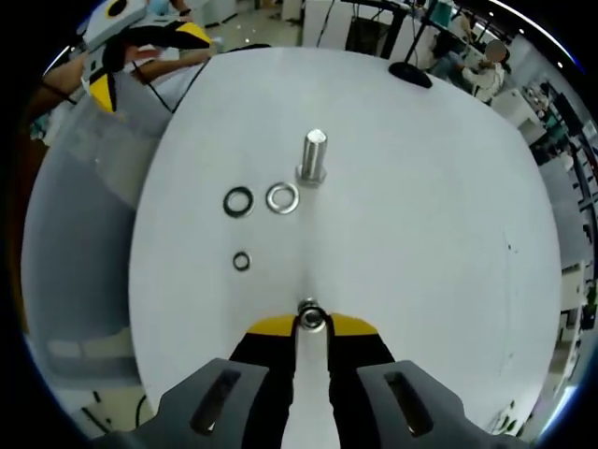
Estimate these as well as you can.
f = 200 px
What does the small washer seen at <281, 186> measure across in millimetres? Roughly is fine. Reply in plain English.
To grasp the small washer seen at <281, 186>, the gripper must open about 33 millimeters.
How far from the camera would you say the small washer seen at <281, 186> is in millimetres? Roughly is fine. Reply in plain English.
In this image, the depth of the small washer seen at <281, 186> is roughly 206 millimeters.
